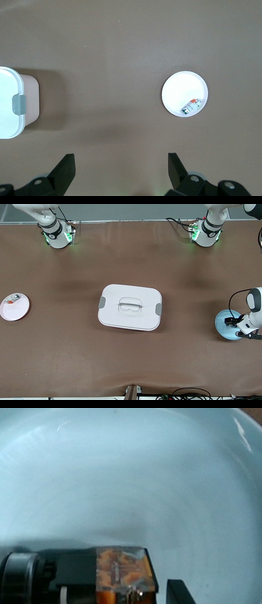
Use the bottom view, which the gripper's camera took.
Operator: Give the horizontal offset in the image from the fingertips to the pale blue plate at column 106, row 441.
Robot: right 1.7 cm
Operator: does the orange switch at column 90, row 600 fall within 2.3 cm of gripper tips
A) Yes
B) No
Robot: B) No
